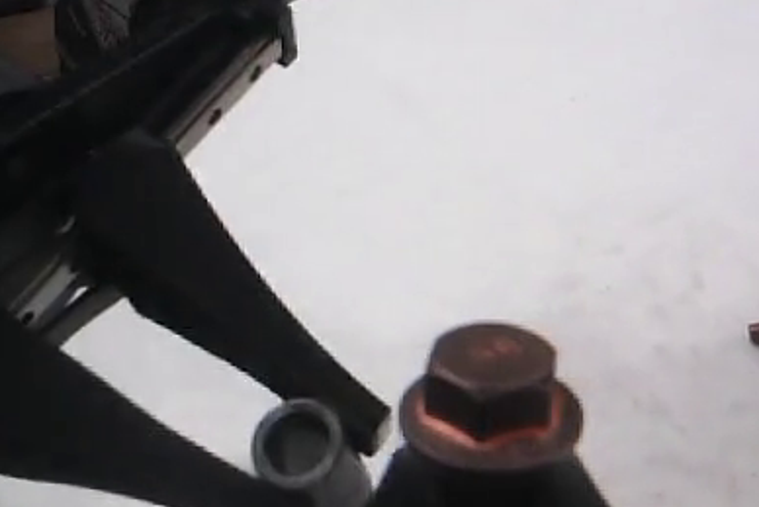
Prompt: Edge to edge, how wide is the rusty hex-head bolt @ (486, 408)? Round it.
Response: That'd be about 2 centimeters.

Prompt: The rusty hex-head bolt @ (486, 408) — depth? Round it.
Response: Its depth is about 10 centimeters.

